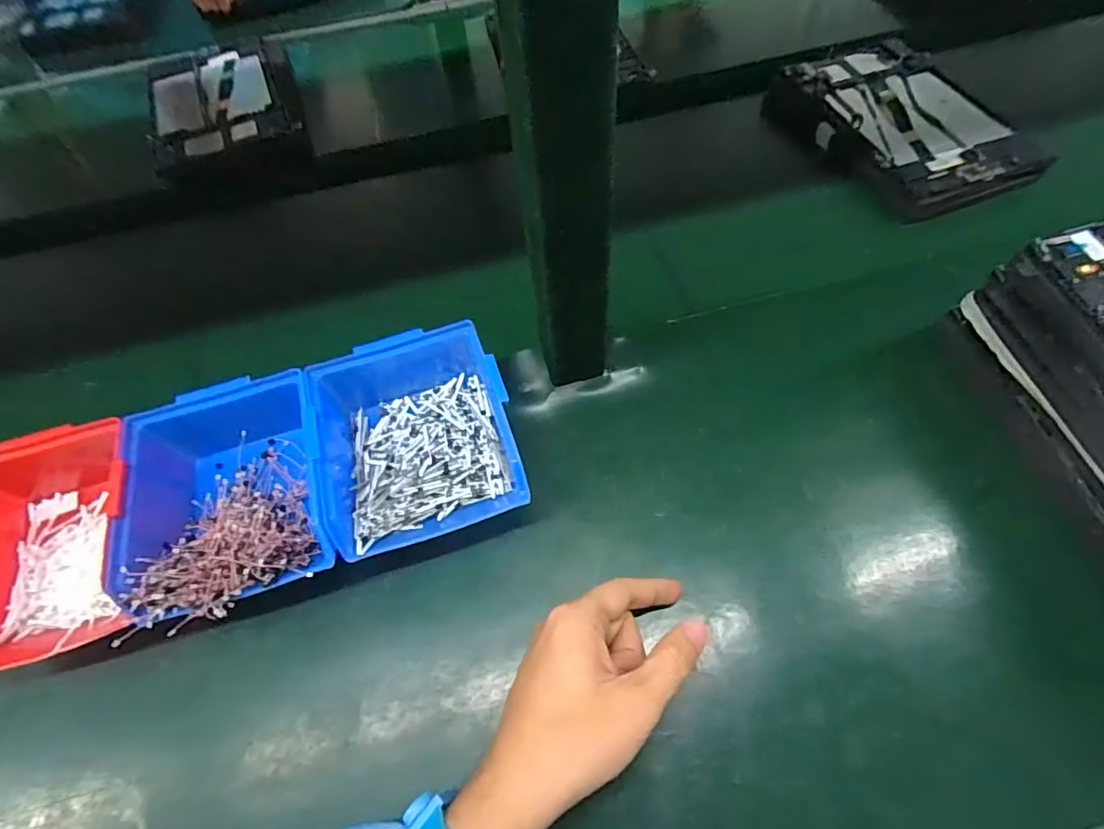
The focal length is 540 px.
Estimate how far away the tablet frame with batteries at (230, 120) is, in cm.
64.7
